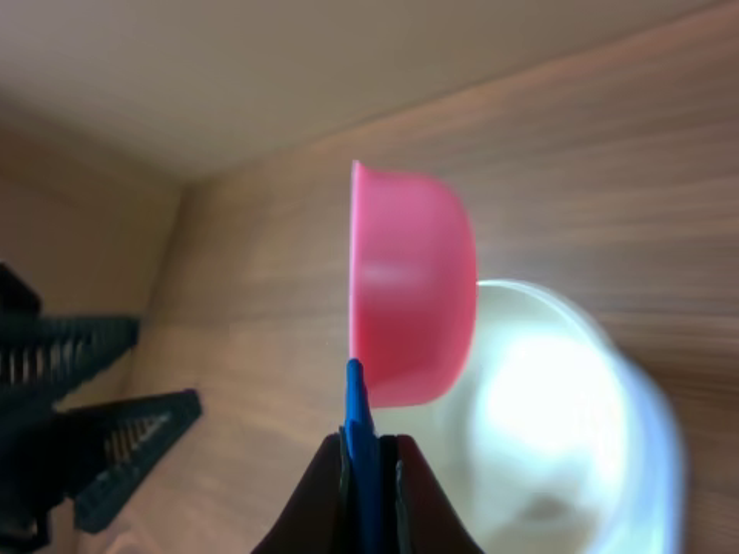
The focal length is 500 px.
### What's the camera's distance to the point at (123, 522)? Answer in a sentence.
The camera is separated from the point at (123, 522) by 73.2 cm.

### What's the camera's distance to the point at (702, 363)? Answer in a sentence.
The camera is separated from the point at (702, 363) by 29.8 cm.

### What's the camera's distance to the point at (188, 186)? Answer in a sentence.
The camera is separated from the point at (188, 186) by 94.1 cm.

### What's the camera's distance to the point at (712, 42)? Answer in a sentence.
The camera is separated from the point at (712, 42) by 35.0 cm.

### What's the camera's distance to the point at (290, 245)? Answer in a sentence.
The camera is separated from the point at (290, 245) by 64.4 cm.

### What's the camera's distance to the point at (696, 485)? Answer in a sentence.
The camera is separated from the point at (696, 485) by 28.2 cm.

